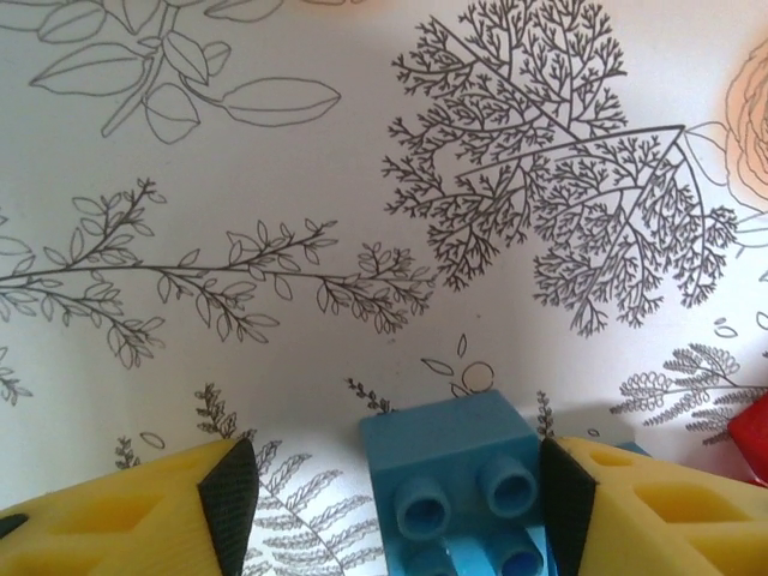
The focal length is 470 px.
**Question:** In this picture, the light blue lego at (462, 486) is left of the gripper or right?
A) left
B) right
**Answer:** B) right

